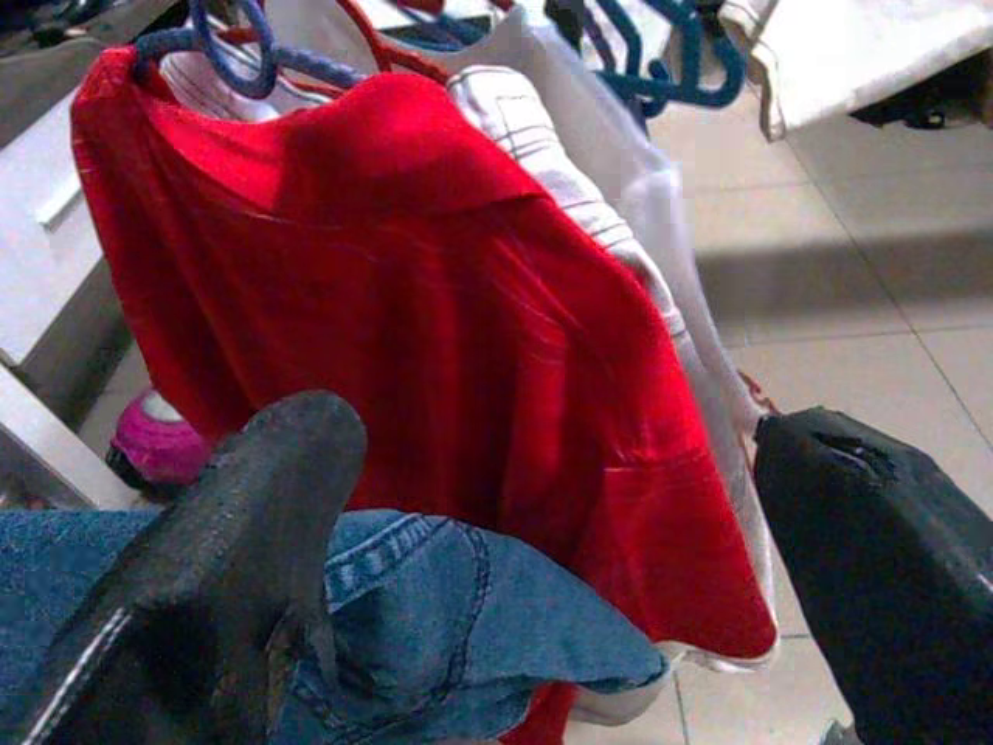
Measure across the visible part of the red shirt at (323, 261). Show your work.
Real size ≈ 33.4 cm
Edge pixels: (72, 140), (708, 447)
Size in the image = sqrt((708 - 72)^2 + (447 - 140)^2) = 706 px
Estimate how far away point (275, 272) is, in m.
0.297
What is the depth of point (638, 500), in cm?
27.7
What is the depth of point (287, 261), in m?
0.287
